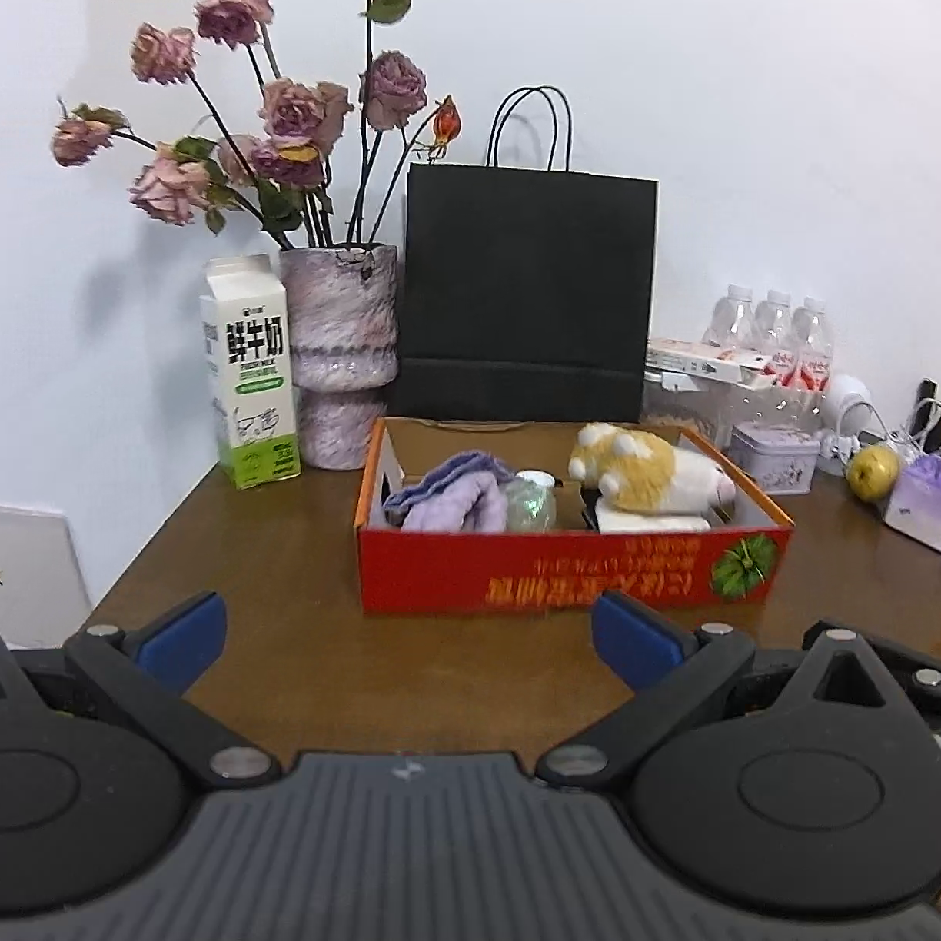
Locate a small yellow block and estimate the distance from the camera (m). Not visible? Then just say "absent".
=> absent
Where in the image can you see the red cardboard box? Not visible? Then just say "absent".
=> (567,569)
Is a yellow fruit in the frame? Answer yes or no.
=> yes
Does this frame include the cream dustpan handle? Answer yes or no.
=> no
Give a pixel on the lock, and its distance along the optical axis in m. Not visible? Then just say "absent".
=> absent
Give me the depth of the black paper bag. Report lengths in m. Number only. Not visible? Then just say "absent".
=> 0.553
